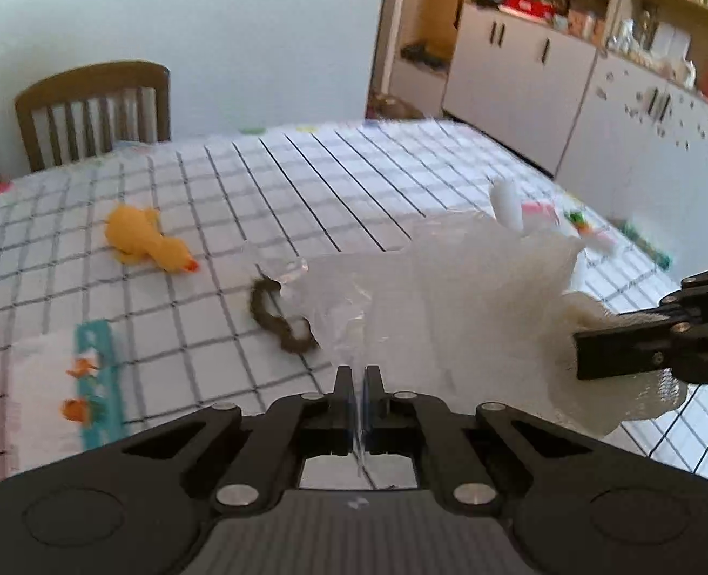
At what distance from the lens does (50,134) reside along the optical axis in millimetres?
828

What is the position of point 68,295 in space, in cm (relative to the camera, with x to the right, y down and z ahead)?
(-24.7, 0.8, 28.6)

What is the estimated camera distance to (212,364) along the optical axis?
0.868 ft

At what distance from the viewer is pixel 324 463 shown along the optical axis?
22.4 centimetres

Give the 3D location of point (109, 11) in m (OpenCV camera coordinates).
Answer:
(-0.656, -0.732, 0.738)

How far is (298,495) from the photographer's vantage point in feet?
0.199

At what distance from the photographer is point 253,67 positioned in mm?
1090

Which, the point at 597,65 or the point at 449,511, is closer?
the point at 449,511

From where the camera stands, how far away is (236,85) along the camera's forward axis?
110.3cm

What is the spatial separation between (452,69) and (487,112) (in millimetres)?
411

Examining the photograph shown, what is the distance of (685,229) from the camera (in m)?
1.459

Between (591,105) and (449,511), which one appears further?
(591,105)

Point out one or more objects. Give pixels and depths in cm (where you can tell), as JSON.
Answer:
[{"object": "clear plastic bag", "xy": [361, 298]}, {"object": "white-teal towel", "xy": [64, 390], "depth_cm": 20.2}, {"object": "table", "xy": [307, 163], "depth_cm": 49.3}]

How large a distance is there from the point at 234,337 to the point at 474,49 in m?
2.592

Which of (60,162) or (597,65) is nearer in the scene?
(60,162)

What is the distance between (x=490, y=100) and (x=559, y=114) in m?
0.515

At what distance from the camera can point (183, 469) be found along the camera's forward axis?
0.065m

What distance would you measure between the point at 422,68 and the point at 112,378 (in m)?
3.013
